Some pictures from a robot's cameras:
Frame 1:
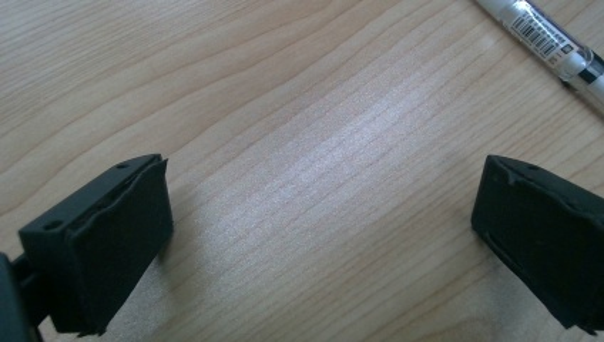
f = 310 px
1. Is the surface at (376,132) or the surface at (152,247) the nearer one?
Going with the surface at (152,247).
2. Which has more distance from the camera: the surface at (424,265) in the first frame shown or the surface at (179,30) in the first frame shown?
It would be the surface at (179,30) in the first frame shown.
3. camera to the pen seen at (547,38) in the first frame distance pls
That's 11.7 centimeters.
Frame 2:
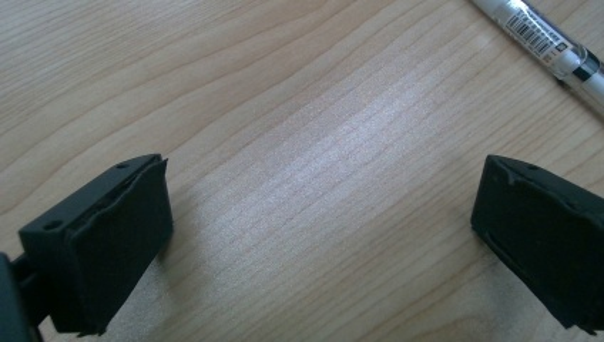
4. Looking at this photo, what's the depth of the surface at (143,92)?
It's 11.5 centimeters away.
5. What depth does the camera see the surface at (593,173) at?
Looks like 10.5 centimeters.
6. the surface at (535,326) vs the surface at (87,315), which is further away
The surface at (535,326) sits farther back.
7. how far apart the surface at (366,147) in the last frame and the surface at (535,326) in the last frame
It's about 7.2 centimeters.
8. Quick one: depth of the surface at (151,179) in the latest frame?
Somewhere near 7.5 centimeters.
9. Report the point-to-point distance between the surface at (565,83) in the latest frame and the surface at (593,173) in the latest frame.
Roughly 3.7 centimeters.
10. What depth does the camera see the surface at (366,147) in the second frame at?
I'd estimate 10.8 centimeters.
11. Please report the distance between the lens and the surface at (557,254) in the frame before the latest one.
Approximately 6.4 centimeters.
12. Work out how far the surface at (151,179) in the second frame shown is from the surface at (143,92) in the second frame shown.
roughly 5.6 centimeters
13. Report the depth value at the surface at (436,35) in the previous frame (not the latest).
12.8 centimeters.
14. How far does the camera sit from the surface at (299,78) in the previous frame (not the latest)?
11.9 centimeters from the camera.
